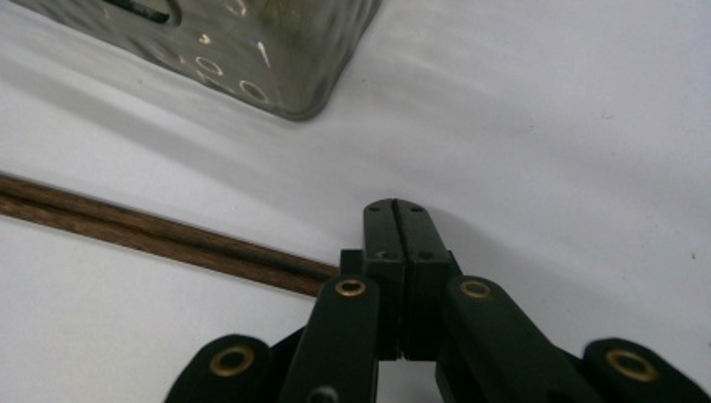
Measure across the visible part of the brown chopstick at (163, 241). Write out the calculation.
True span ≈ 1.1 cm
Opposite edges: (160, 254), (169, 220)
Apparent span = √((169 - 160)² + (254 - 220)²) = 35 px
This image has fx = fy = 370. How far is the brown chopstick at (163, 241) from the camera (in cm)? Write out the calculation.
Distance = focal length × true span / apparent span = 370 × 1.1 / 35 = 11.6 cm
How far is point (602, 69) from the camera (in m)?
0.132
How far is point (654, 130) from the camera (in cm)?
12.4
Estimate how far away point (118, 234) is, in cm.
11.5
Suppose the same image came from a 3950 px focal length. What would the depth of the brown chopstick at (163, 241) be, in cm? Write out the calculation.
Distance = focal length × true span / apparent span = 3950 × 1.1 / 35 = 124.1 cm
